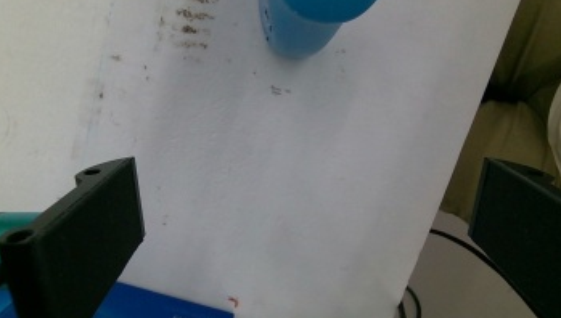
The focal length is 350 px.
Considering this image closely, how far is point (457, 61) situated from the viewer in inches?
10.99

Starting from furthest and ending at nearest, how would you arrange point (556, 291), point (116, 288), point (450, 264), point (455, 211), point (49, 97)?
point (450, 264) > point (455, 211) > point (116, 288) > point (49, 97) > point (556, 291)

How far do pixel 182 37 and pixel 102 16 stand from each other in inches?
2.43

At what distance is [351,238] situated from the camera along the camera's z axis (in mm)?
301

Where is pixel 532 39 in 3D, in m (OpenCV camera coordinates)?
(0.302, -0.143, 0.420)

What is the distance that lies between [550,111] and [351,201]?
0.968 ft

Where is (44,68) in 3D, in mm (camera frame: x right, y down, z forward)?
(-182, -70, 263)

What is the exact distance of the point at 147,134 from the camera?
276mm

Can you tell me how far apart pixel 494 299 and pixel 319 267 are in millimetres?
1076

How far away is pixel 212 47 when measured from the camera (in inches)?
10.50

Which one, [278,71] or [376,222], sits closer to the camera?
[278,71]

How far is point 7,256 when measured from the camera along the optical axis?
0.057 m

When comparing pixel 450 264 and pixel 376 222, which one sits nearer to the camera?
pixel 376 222

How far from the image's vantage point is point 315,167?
288 millimetres

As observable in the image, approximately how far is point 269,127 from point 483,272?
1.084 meters

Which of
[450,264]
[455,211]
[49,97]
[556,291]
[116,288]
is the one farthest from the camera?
[450,264]

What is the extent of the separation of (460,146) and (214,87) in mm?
208

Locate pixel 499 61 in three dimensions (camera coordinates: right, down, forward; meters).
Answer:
(0.278, -0.123, 0.445)

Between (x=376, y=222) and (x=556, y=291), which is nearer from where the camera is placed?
(x=556, y=291)

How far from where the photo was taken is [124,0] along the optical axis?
257 millimetres

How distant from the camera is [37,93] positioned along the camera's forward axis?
0.266 metres

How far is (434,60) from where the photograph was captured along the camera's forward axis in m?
0.278

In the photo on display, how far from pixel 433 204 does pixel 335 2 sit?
227 mm
